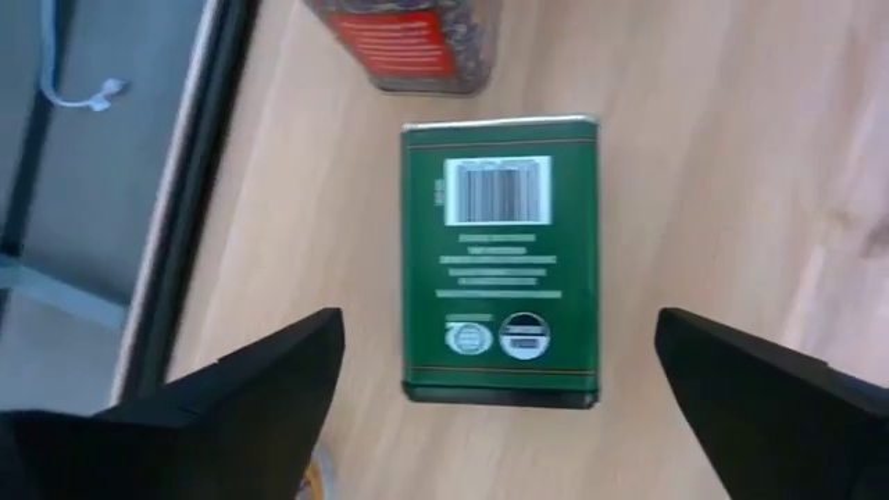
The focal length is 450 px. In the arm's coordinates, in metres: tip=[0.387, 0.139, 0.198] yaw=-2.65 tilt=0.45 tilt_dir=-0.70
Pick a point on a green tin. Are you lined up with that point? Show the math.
Green tin: pixel (502, 257)
Where the gripper would land: (494, 327)
Offset right in the image ≈ 0.002 m
Offset up in the image ≈ 0.019 m
Image right, in the arm's axes = (cos(yaw), sin(yaw)) = (cos(-2.65), sin(-2.65)) = (-0.882, -0.472)
Image up, in the arm's axes = (-sin(yaw), cos(yaw)) = (0.472, -0.882)
Move = offset right × image right + offset up × image up = 0.002 × (-0.882, -0.472) + 0.019 × (0.472, -0.882) = (0.007, -0.018) m
New position = tip + move = (0.387, 0.139) + (0.007, -0.018) = (0.394, 0.121) m
Length of the move = √(0.007² + (-0.018)²) = 0.019 m
Lined up (within 0.02 m)? 0.019 < 0.02, so yes
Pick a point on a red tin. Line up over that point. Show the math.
Red tin: pixel (410, 40)
Where the gripper would land: (494, 327)
Offset right in the image ≈ -0.020 m
Offset up in the image ≈ 0.075 m
Image right, in the arm's axes = (cos(yaw), sin(yaw)) = (cos(-2.65), sin(-2.65)) = (-0.882, -0.472)
Image up, in the arm's axes = (-sin(yaw), cos(yaw)) = (0.472, -0.882)
Move = offset right × image right + offset up × image up = -0.020 × (-0.882, -0.472) + 0.075 × (0.472, -0.882) = (0.053, -0.057) m
New position = tip + move = (0.387, 0.139) + (0.053, -0.057) = (0.440, 0.082) m
Length of the move = √(0.053² + (-0.057)²) = 0.078 m
Lined up to begin with (within 0.02 m)? 0.078 ≥ 0.02, so no
